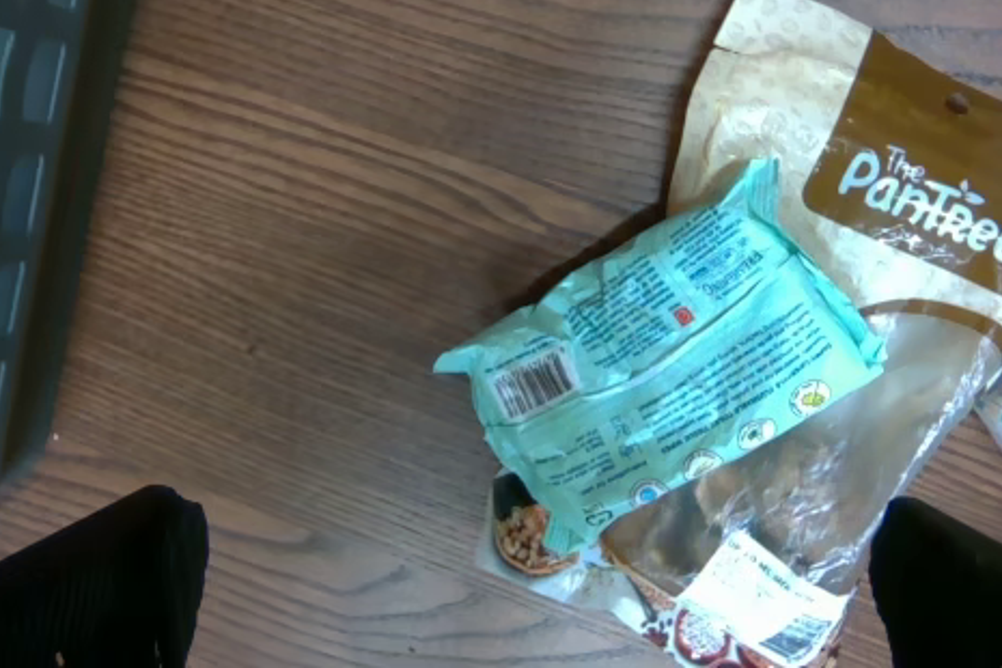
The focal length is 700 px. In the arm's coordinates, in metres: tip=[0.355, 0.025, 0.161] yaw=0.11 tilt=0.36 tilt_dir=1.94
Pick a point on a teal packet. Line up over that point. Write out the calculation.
Teal packet: pixel (692, 343)
Where the gripper would land: (566, 340)
Gap right in the picture: about 0.039 m
Gap up in the picture: about 0.002 m
Picture right, in the arm's axes = (cos(yaw), sin(yaw)) = (cos(0.11), sin(0.11)) = (0.994, 0.110)
Picture up, in the arm's axes = (-sin(yaw), cos(yaw)) = (-0.110, 0.994)
Move = gap right * picture right + gap up * picture up = 0.039 * (0.994, 0.110) + 0.002 * (-0.110, 0.994) = (0.039, 0.006) m
Goal = tip + move = (0.355, 0.025) + (0.039, 0.006) = (0.394, 0.031) m
Distance to move = sqrt(0.039^2 + 0.006^2) = 0.039 m
Lined up to begin with (within 0.02 m)? 0.039 >= 0.02, so no
